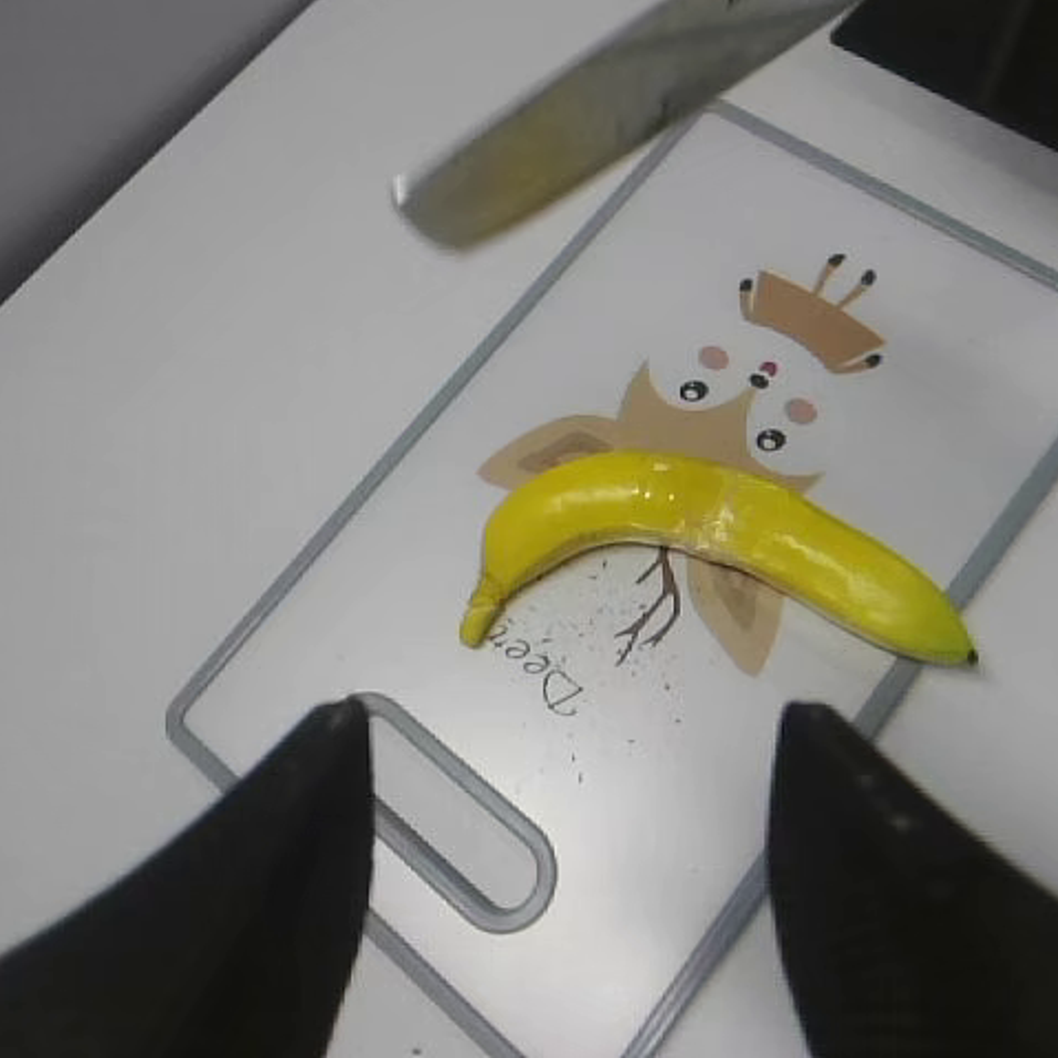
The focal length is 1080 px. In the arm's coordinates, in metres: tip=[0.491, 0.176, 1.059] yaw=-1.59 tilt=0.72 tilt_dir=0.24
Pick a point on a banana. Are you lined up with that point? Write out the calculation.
Banana: at (712, 511)
Going straight down, the gripper lands at: (729, 848)
Error right in the image: about 0.002 m
Error up in the image: about 0.116 m
Image right, in the arm's axes = (cos(yaw), sin(yaw)) = (cos(-1.59), sin(-1.59)) = (-0.019, -1.000)
Image up, in the arm's axes = (-sin(yaw), cos(yaw)) = (1.000, -0.019)
Move = error right * image right + error up * image up = 0.002 * (-0.019, -1.000) + 0.116 * (1.000, -0.019) = (0.116, -0.004) m
Target = tip + move = (0.491, 0.176) + (0.116, -0.004) = (0.607, 0.172) m
Length of the move = sqrt(0.116^2 + (-0.004)^2) = 0.116 m
Lined up (within 0.02 m)? 0.116 >= 0.02, so no
